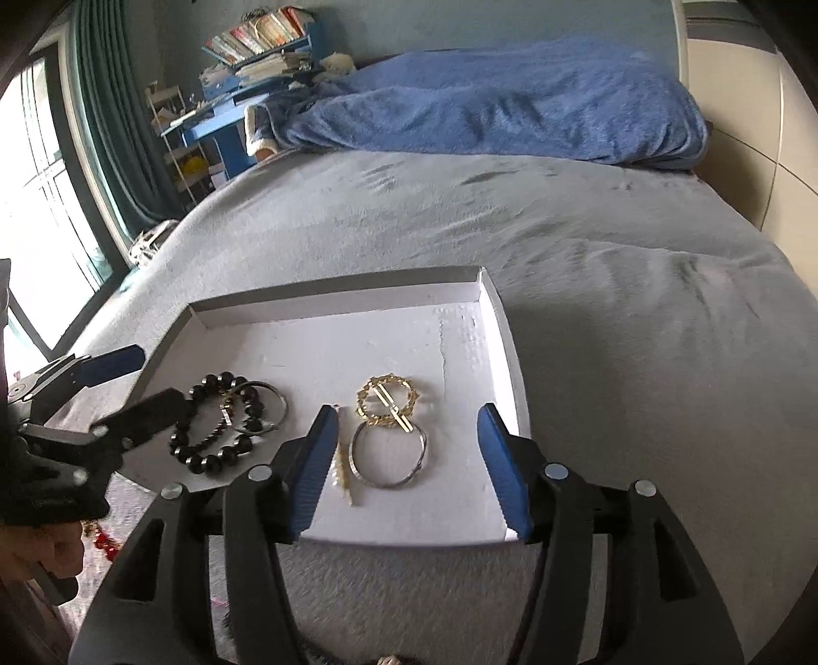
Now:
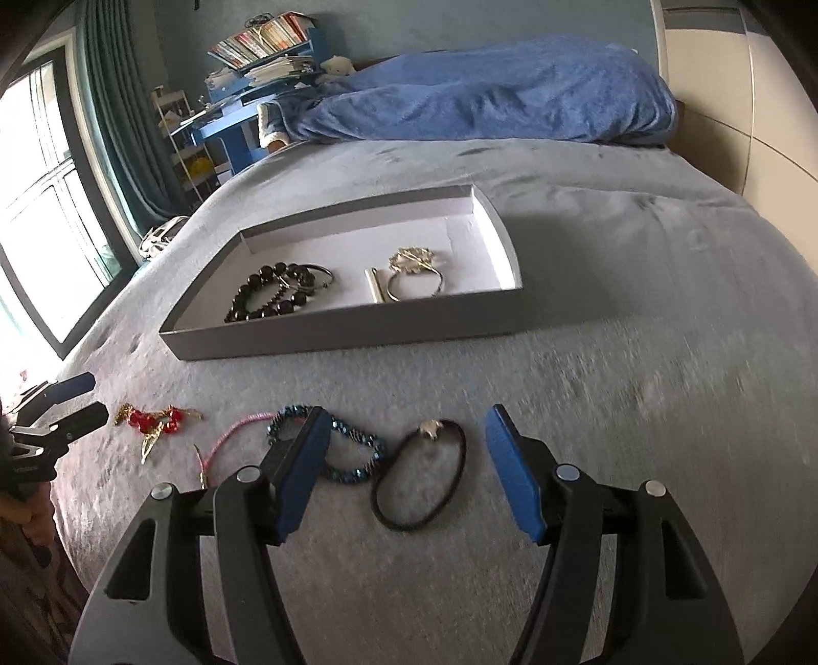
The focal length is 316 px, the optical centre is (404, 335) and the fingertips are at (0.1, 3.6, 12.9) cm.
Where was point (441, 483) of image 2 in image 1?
out of view
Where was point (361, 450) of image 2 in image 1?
out of view
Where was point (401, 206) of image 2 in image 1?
[383, 290]
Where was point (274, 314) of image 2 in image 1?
[215, 462]
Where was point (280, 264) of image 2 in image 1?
[226, 374]
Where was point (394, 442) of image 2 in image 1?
out of view
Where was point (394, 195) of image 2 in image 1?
[375, 275]
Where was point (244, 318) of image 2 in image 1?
[183, 460]
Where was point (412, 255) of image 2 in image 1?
[386, 394]
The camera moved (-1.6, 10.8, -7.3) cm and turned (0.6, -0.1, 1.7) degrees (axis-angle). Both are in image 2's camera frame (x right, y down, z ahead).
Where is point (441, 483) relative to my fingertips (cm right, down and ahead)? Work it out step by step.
Match in image 1: out of view, so can't triangulate
Depth by eye ≈ 13.9 cm
Right of the camera ≈ 1.8 cm
Down from the camera ≈ 7.1 cm
From the fingertips = (right, down, depth) - fingertips = (1.8, 7.1, 13.9) - (0.1, 3.6, 12.9) = (1.7, 3.5, 1.0) cm
Would closing now pinch that exact spot? no
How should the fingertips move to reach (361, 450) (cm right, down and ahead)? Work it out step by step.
Match in image 1: out of view, so can't triangulate
Depth by eye ≈ 15.9 cm
Right of the camera ≈ -2.3 cm
Down from the camera ≈ 6.1 cm
From the fingertips = (right, down, depth) - fingertips = (-2.3, 6.1, 15.9) - (0.1, 3.6, 12.9) = (-2.4, 2.5, 3.0) cm
Would closing now pinch that exact spot? no
